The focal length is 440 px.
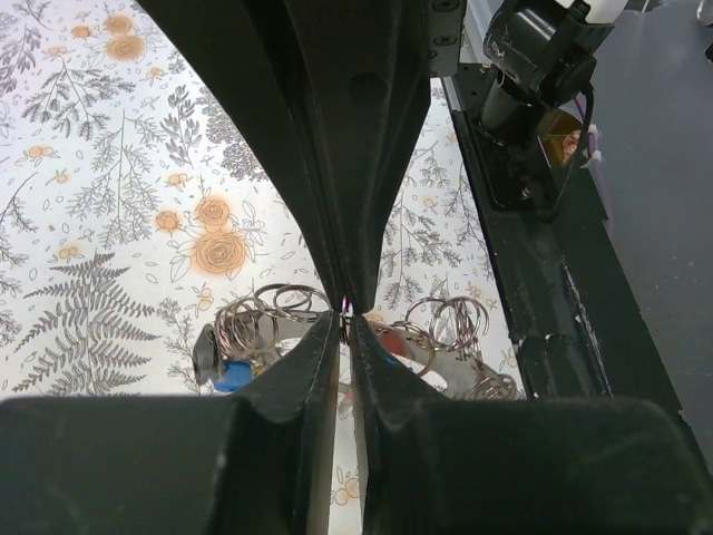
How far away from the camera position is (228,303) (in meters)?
0.347

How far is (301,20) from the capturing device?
0.080 metres

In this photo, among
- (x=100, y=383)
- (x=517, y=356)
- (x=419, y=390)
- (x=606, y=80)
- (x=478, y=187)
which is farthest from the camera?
(x=606, y=80)

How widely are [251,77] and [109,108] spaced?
41.5 cm

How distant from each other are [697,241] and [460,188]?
23.8cm

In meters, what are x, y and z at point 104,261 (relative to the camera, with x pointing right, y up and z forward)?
(-0.198, 0.008, 0.353)

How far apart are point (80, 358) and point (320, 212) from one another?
0.284m

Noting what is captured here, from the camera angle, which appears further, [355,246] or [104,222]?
[104,222]

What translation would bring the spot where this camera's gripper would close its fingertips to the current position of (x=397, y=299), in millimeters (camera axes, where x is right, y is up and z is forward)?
(42, -5, 213)

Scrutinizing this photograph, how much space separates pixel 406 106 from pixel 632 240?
1.260 ft

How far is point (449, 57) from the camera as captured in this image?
13.4 centimetres

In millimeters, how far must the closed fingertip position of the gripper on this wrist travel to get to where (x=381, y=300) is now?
214

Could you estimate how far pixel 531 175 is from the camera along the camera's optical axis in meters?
0.428

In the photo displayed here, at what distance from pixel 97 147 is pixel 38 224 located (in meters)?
0.091

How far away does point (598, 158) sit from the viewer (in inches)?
17.96

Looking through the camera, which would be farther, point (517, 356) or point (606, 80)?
point (606, 80)

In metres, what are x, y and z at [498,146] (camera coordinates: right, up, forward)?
(0.153, 0.127, 0.443)

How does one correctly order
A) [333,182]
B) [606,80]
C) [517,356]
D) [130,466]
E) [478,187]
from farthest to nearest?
[606,80]
[478,187]
[517,356]
[333,182]
[130,466]

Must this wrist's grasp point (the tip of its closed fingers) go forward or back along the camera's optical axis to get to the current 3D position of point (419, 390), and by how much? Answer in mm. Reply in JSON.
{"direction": "back", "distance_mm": 67}

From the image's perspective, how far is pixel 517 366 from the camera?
34.7 cm

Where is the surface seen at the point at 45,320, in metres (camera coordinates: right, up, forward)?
(-0.229, -0.037, 0.327)

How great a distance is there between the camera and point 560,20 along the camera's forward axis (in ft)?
1.042

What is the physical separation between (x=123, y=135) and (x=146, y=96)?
0.178ft

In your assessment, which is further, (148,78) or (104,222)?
(148,78)

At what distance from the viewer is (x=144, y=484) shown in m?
0.029

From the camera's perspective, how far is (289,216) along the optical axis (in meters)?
0.389

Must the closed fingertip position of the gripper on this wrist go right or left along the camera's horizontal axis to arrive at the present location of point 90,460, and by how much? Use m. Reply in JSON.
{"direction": "left", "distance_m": 0.017}
